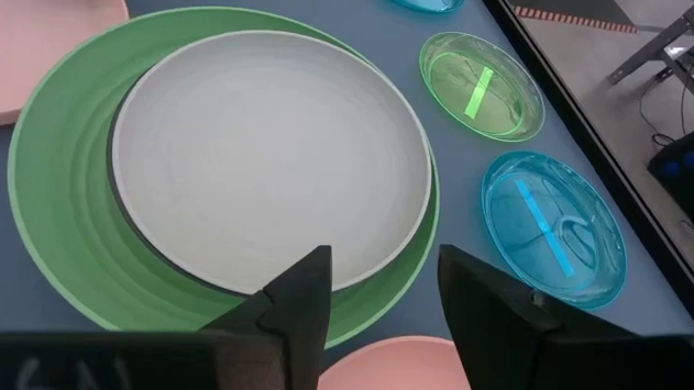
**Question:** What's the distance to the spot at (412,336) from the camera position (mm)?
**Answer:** Roughly 222 mm.

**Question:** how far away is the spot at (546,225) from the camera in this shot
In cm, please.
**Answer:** Roughly 32.0 cm.

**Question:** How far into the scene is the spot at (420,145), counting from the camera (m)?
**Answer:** 0.258 m, roughly.

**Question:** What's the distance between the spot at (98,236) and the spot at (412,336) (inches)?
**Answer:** Just about 7.5 in.

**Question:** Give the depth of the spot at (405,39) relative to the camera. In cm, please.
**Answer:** Its depth is about 40.2 cm.

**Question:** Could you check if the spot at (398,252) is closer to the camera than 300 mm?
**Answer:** yes

